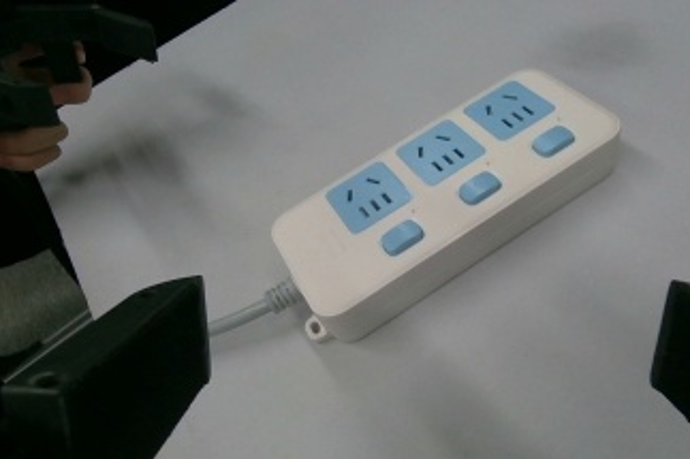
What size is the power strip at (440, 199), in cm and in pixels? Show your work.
Real span ≈ 16.5 cm
Edge pixels: (299, 290), (593, 103)
Span in pixels = √((593 - 299)² + (290 - 103)²) = 348 px
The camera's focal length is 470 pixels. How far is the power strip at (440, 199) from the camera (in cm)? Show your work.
Depth = focal length · real span / span in pixels = 470 · 16.5 / 348 = 22.3 cm
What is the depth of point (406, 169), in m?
0.230
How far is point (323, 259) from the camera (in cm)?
21.2
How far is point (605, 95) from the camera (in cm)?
26.6
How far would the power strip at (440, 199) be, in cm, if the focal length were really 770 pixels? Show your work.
Depth = focal length · real span / span in pixels = 770 · 16.5 / 348 = 36.5 cm
